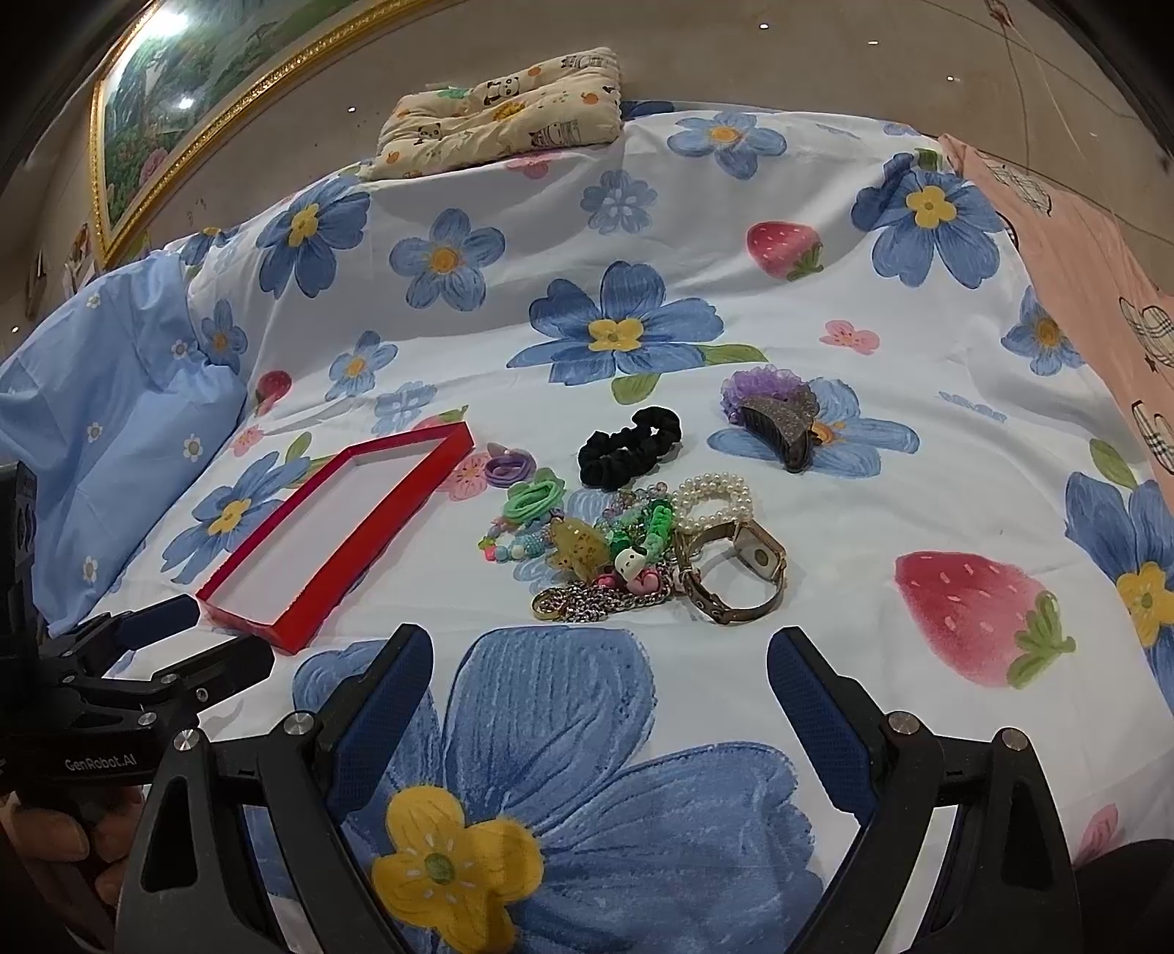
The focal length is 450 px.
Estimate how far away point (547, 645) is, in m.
0.206
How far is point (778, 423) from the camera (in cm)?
32.3
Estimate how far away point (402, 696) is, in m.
0.093
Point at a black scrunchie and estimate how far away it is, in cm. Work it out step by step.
Location: (609, 461)
Edges: (580, 474), (679, 423)
Apparent size = √((679 − 580)² + (474 − 423)²) = 111 px
Physical size ≈ 9.0 cm
Distance from the camera = focal length × physical size / apparent size = 450 × 9.0 / 111 = 36.5 cm
